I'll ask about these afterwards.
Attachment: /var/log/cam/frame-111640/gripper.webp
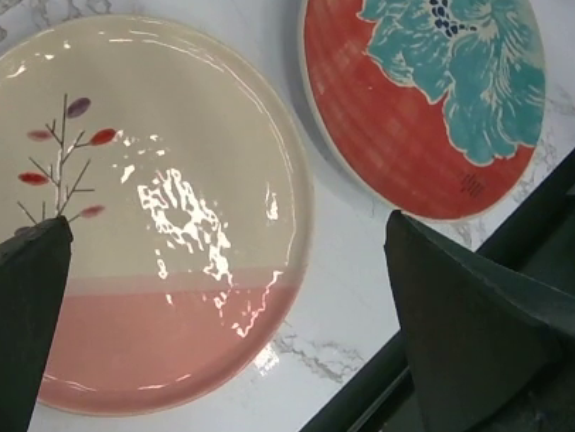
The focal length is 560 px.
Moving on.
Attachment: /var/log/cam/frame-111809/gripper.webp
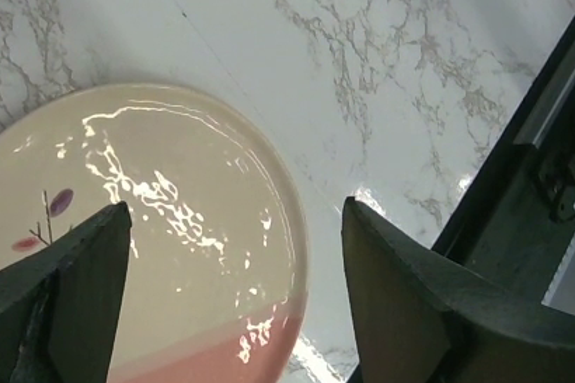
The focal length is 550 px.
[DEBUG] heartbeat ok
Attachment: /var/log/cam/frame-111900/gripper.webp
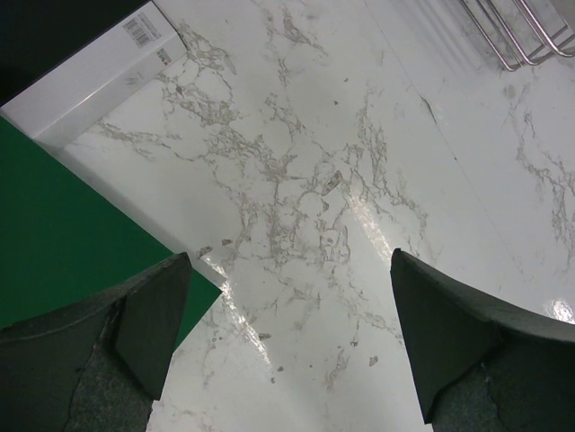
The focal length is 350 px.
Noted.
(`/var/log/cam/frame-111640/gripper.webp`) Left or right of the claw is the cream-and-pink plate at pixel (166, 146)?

left

